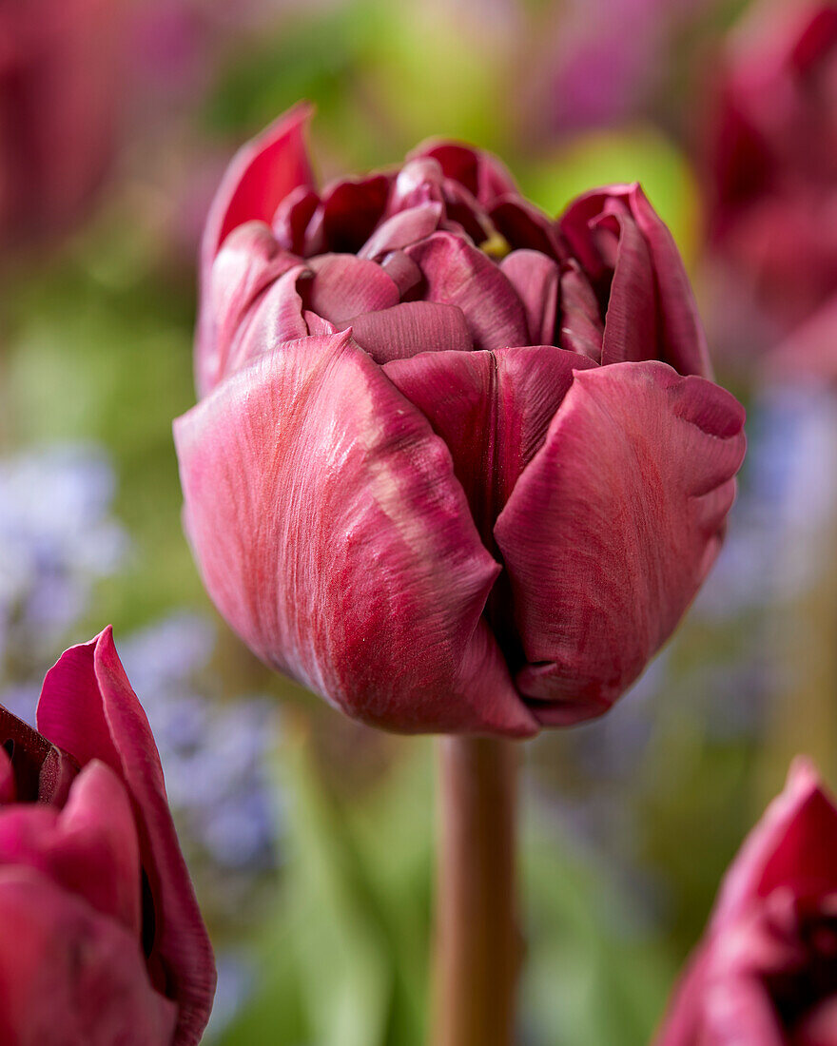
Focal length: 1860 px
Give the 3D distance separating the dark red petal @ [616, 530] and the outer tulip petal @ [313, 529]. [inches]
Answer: About 1.2 inches, straight-line.
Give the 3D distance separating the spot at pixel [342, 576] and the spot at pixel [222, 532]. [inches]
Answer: About 0.7 inches, straight-line.
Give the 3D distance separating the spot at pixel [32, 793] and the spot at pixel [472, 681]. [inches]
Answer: About 1.8 inches, straight-line.
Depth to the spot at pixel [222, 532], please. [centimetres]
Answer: Maybe 20.1 centimetres.
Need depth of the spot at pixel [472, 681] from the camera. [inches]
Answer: Its depth is about 7.7 inches.
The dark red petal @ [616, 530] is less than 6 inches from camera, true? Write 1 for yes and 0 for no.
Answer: 0
